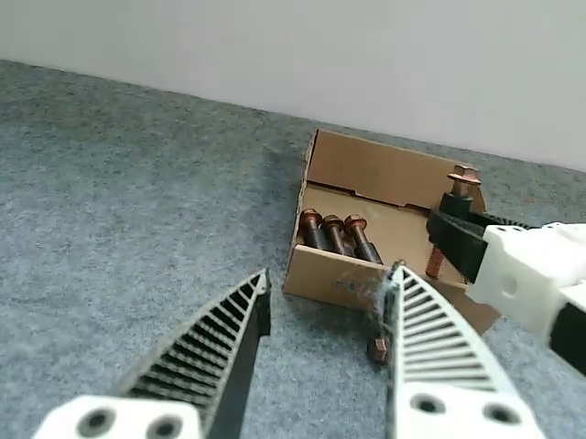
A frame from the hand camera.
Tell me how far into the scene the point at (314, 66) sits, measured from the camera. Use a full sentence.
Along the camera's viewing axis, the point at (314, 66) is 45.8 centimetres out.
What's the range from the camera to the pale wall located at (367, 55)? Use a full sentence.
The z-distance from the camera to the pale wall located at (367, 55) is 44.9 centimetres.
Which is nearer to the camera, would you say: the point at (227, 67) or the point at (343, 424)? Use a full sentence.
Comparing the point at (227, 67) with the point at (343, 424), the nearer to the camera is the point at (343, 424).
Checking: how far is the point at (314, 66) from the pale wall located at (367, 55)? Use a full sentence.
The 3D distance between the point at (314, 66) and the pale wall located at (367, 55) comes to 5.8 centimetres.
closer to camera: the point at (241, 23) or the point at (582, 140)? Use a full sentence.
Of the two, the point at (241, 23) and the point at (582, 140), the one nearest the camera is the point at (241, 23).
